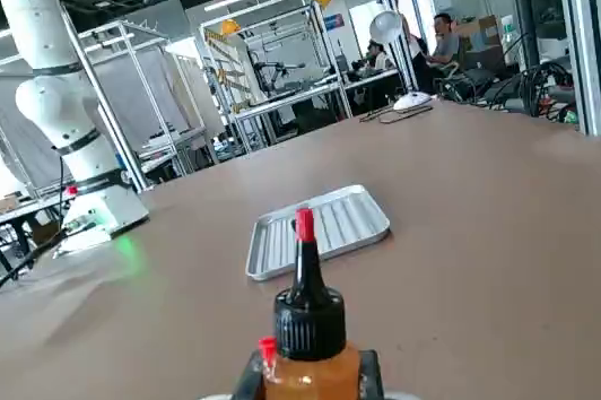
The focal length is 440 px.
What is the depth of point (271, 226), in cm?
74.9
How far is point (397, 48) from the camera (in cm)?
164.9
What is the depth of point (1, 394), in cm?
48.5
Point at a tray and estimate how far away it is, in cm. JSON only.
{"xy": [351, 222], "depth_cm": 64.6}
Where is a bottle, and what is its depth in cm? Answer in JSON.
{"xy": [311, 368], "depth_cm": 12.4}
